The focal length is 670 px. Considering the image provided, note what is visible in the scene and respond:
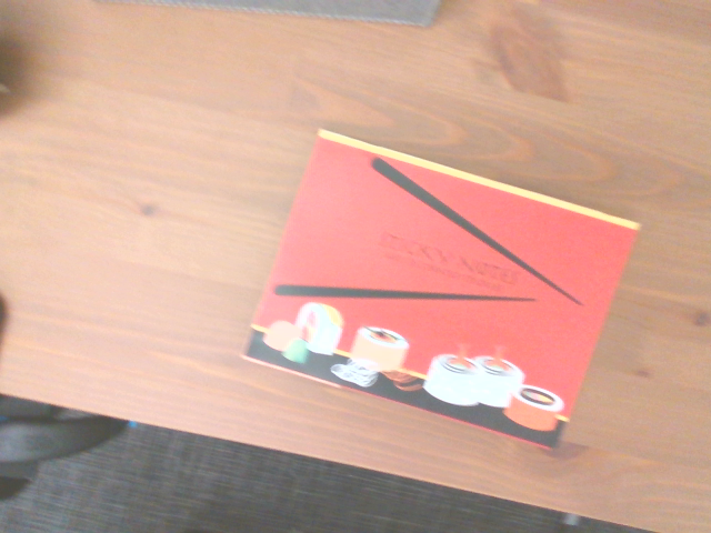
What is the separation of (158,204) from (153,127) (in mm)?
41

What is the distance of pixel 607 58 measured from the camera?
361 mm

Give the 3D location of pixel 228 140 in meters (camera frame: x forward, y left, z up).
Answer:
(0.359, 0.069, 0.064)

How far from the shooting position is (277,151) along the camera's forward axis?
1.181 feet

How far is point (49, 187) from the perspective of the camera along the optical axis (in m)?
0.359

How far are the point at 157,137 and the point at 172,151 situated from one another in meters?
0.011

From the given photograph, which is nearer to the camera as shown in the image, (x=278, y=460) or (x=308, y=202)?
(x=308, y=202)

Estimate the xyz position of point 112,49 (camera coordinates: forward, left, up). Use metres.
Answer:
(0.354, 0.127, 0.110)

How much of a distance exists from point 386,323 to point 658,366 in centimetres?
15.3

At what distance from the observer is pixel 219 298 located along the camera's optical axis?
36.6cm

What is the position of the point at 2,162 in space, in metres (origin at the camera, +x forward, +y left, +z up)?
(0.357, 0.186, 0.051)

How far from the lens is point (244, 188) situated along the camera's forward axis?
1.186 feet

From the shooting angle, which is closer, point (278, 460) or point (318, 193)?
point (318, 193)

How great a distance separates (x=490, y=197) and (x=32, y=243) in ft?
0.804

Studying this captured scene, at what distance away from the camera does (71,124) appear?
356 mm

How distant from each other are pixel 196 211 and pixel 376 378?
133 mm

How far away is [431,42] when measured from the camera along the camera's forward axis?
358 millimetres

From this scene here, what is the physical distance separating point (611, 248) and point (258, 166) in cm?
19.5

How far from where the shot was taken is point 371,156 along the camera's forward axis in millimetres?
360

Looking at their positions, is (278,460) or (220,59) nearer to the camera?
(220,59)

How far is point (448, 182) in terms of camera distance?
0.362 m
